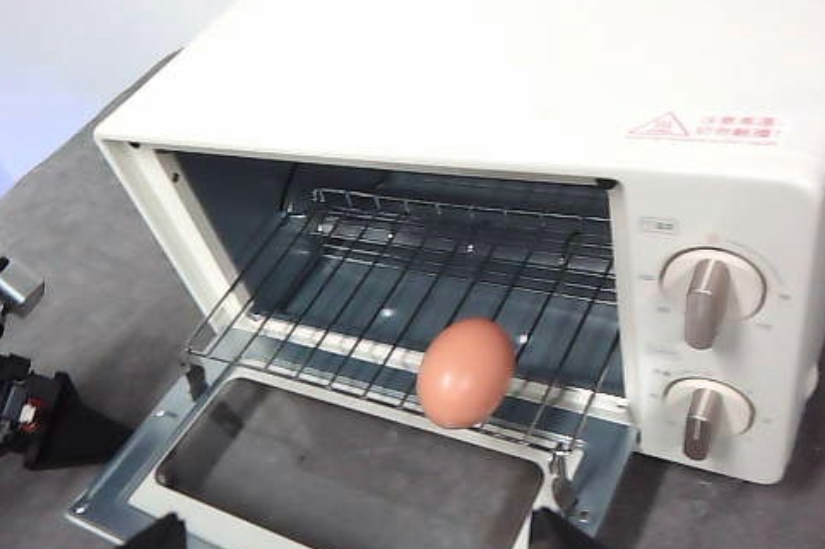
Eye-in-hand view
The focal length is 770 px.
Query: For the egg at (466, 370) to reach the location of the oven at (401, 146), what distances along the camera's left/right, up/down and forward/back are needed?
Result: left 1.3 inches / up 3.7 inches / back 1.7 inches
Query: Is the width of the egg greater than 0.7 inches?
Result: yep
